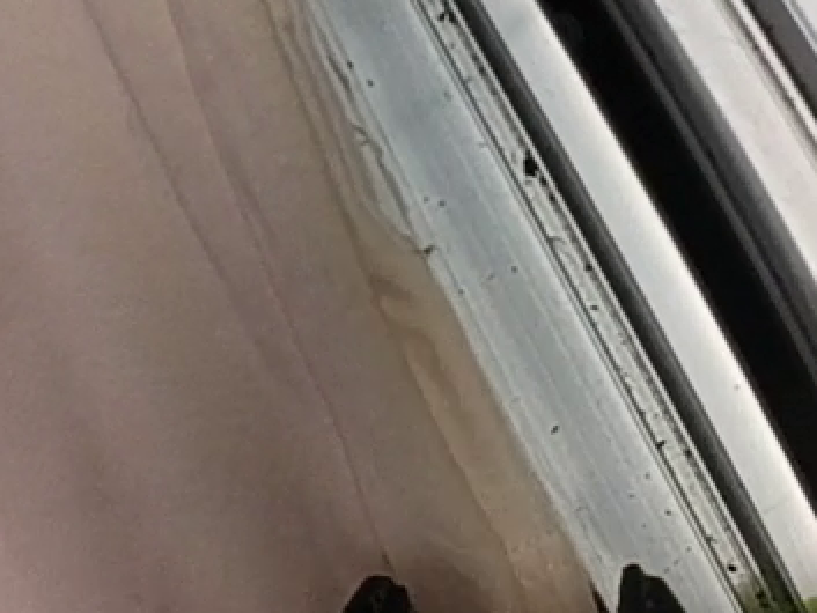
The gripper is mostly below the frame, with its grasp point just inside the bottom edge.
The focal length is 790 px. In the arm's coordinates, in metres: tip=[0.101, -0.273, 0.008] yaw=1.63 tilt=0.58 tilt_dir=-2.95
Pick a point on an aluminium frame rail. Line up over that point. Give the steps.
Aluminium frame rail: at (639, 239)
Going straight down, the gripper lands at: (520, 586)
Error right in the picture ≈ 0.018 m
Error up in the picture ≈ 0.051 m
Picture right, in the arm's axes = (cos(yaw), sin(yaw)) = (cos(1.63), sin(1.63)) = (-0.059, 0.998)
Picture up, in the arm's axes = (-sin(yaw), cos(yaw)) = (-0.998, -0.059)
Move = error right · picture right + error up · picture up = 0.018 · (-0.059, 0.998) + 0.051 · (-0.998, -0.059) = (-0.052, 0.015) m
Target = tip + move = (0.101, -0.273) + (-0.052, 0.015) = (0.049, -0.258) m
Distance to move = √((-0.052)² + 0.015²) = 0.054 m
Lined up already (within 0.02 m)? 0.054 ≥ 0.02, so no
